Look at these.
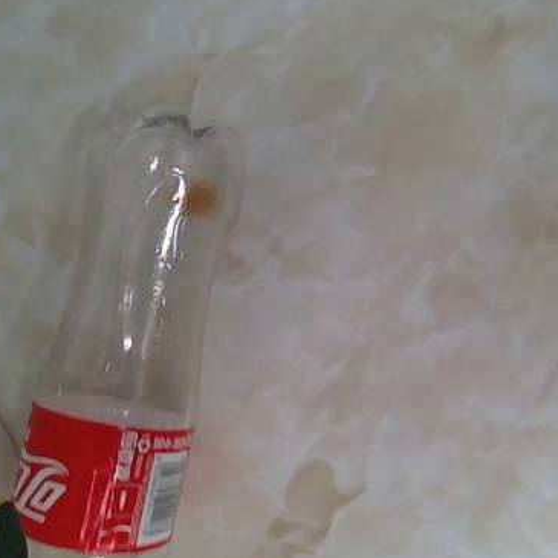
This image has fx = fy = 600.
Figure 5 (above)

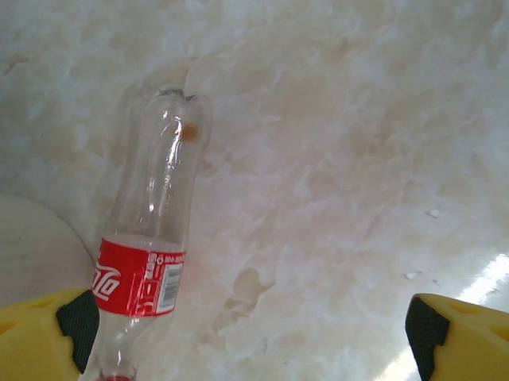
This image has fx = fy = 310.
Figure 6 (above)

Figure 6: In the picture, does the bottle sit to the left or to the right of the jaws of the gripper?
left
